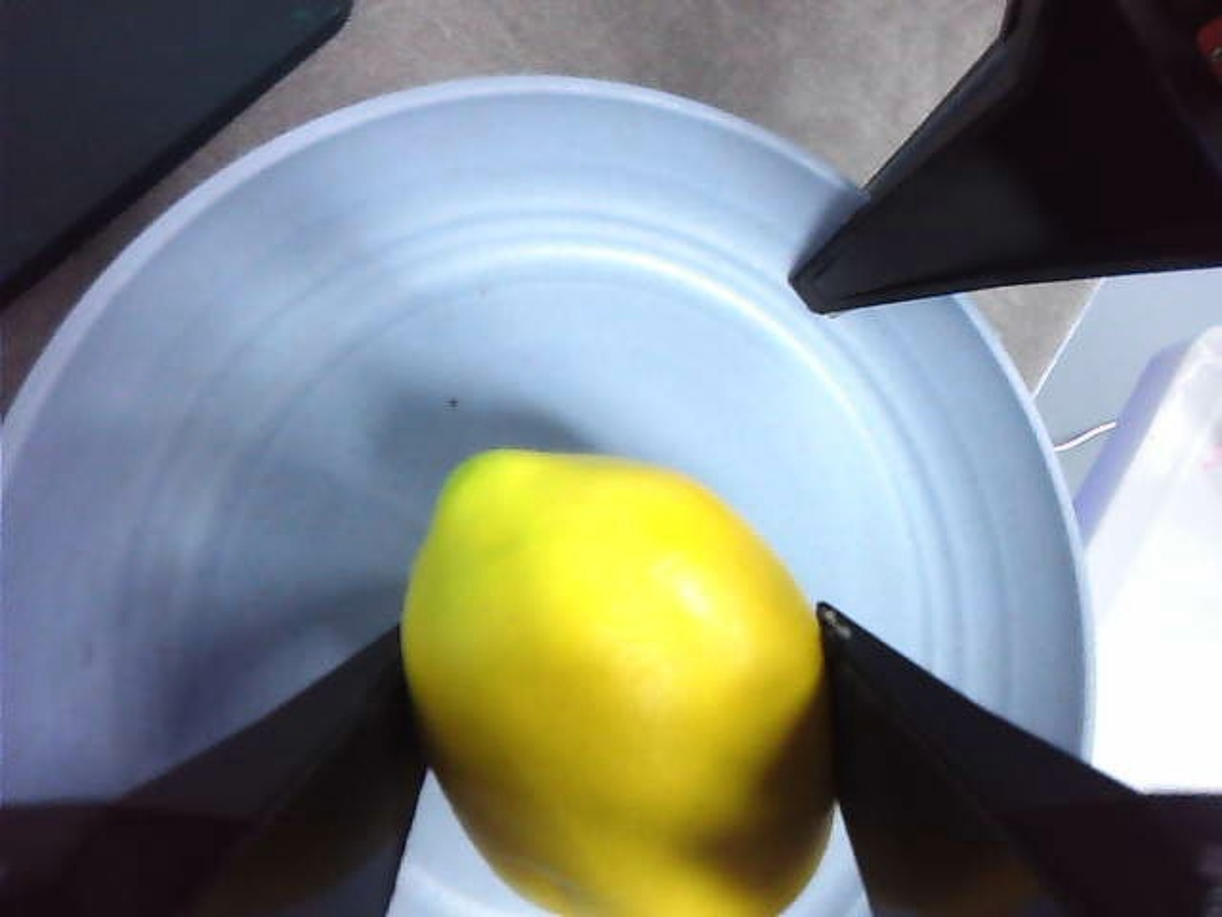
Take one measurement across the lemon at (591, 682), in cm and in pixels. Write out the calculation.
True size ≈ 5.4 cm
Endpoints: (409, 682), (823, 682)
Size in the image = 823 − 409 = 414 px
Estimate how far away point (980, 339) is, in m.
0.20
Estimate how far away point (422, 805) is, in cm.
20.4
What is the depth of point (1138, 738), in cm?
30.1
